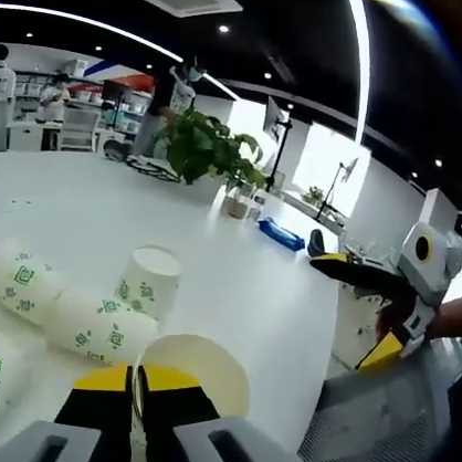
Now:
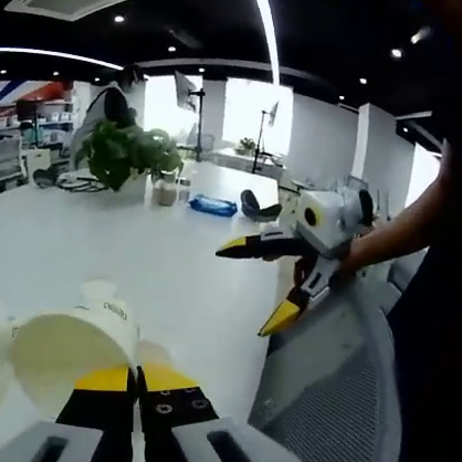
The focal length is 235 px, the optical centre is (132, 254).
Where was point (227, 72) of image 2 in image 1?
[313, 116]
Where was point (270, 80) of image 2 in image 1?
[352, 136]
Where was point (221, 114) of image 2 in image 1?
[298, 156]
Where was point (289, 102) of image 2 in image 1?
[365, 164]
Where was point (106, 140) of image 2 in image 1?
[194, 128]
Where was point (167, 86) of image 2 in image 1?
[254, 111]
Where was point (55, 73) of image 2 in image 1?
[149, 66]
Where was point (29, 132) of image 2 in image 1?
[109, 113]
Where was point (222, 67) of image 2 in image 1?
[310, 110]
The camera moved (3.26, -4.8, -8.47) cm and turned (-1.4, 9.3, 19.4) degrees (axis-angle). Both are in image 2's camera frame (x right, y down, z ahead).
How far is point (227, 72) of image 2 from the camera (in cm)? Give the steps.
Match in image 1: (313, 116)
Lens distortion: too large to triangulate
Depth ≈ 403.0 cm
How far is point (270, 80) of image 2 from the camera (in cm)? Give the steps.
Match in image 1: (352, 136)
Lens distortion: too large to triangulate
Depth ≈ 351.7 cm
